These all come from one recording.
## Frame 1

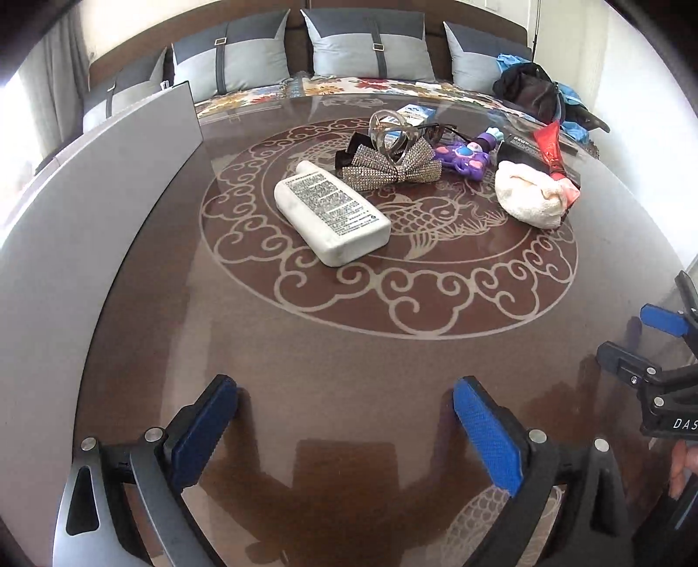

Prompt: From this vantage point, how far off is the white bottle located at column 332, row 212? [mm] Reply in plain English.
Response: 159 millimeters or so.

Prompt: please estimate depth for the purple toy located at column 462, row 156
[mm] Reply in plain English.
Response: It's roughly 208 millimeters from the lens.

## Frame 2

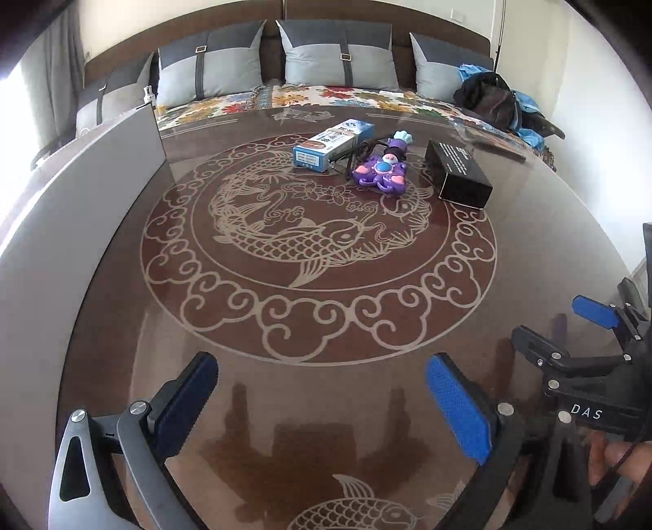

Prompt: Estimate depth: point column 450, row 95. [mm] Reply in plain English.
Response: Maybe 889 millimeters.

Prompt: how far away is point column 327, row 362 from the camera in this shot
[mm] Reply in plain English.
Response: It's 137 millimeters away.

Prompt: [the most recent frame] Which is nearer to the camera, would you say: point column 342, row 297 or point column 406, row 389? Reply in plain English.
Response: Pretty sure it's point column 406, row 389.

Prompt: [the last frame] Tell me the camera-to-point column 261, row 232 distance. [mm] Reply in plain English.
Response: Point column 261, row 232 sits about 198 millimeters away.

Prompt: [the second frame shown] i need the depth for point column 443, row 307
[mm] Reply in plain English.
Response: I'd estimate 159 millimeters.

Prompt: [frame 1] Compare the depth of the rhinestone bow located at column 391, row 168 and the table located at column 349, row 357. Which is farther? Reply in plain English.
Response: It's the rhinestone bow.

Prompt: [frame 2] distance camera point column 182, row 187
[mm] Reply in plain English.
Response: Its depth is about 246 millimeters.

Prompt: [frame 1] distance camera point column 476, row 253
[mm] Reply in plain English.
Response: 161 millimeters from the camera.

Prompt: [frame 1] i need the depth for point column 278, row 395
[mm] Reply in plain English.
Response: 114 millimeters.

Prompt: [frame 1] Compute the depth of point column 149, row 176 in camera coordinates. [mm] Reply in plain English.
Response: The depth is 190 millimeters.

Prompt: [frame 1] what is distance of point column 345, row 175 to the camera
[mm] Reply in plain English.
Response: The camera is 189 millimeters from point column 345, row 175.

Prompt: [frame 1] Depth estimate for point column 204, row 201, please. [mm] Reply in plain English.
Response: Close to 202 millimeters.

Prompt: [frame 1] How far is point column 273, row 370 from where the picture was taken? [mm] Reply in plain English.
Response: About 121 millimeters from the camera.

